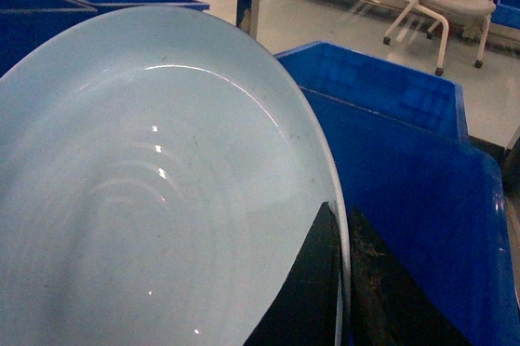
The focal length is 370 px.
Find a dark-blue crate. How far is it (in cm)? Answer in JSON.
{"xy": [407, 95], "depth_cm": 83.0}
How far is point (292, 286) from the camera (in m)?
0.070
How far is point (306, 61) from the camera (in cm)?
77.7
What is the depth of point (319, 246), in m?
0.079
